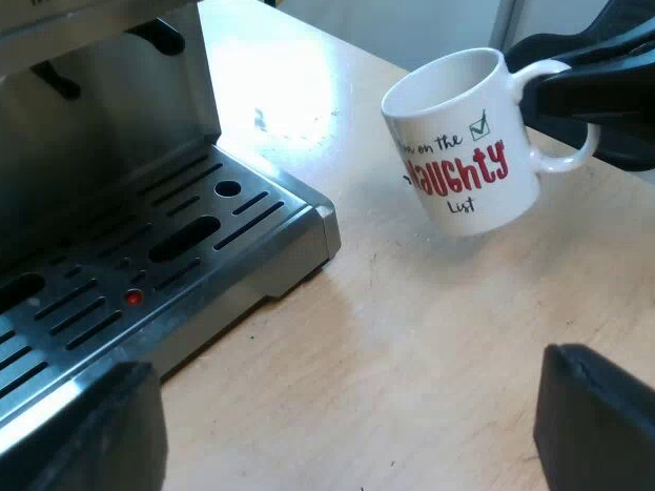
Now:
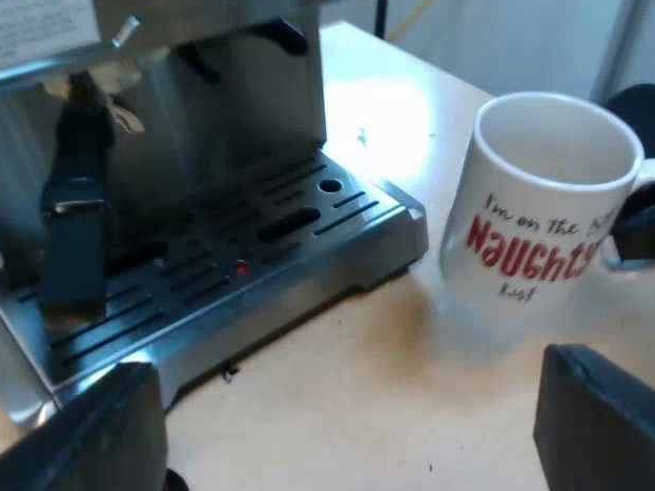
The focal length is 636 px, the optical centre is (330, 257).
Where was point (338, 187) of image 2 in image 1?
[237, 189]
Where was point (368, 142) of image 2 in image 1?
[268, 126]
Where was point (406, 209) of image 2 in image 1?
[313, 208]
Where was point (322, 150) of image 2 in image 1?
[216, 147]
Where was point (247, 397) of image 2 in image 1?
hidden
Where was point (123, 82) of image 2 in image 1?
out of view
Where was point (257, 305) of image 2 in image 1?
[156, 340]
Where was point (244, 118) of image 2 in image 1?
[120, 121]
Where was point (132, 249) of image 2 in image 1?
[3, 289]
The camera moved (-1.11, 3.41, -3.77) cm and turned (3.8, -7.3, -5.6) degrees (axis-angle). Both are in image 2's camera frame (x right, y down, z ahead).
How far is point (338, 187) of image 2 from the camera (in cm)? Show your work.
Match in image 1: (237, 189)
Lens distortion: small
With the camera's turn undone = (237, 189) rotated by (-3.8, 7.3, 5.6) degrees = (324, 227)
Disparity in y = 227 - 187 = 40 px
Pixels from centre = 227 - 257 = -30 px
Depth = (focal length * move down - pixels from centre * move ahead) / disparity = (636 * 3.41 - (-30) * (-3.77)) / 40 = (2168.76 - 113.1) / 40 = 2055.66 / 40 = 51.4 cm
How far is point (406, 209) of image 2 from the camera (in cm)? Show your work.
Match in image 1: (313, 208)
Lens distortion: small
With the camera's turn undone = (313, 208) rotated by (-3.8, 7.3, 5.6) degrees = (397, 253)
Disparity in y = 253 - 209 = 44 px
Pixels from centre = 253 - 257 = -4 px
Depth = (focal length * move down - pixels from centre * move ahead) / disparity = (636 * 3.41 - (-4) * (-3.77)) / 44 = (2168.76 - 15.08) / 44 = 2153.68 / 44 = 48.9 cm
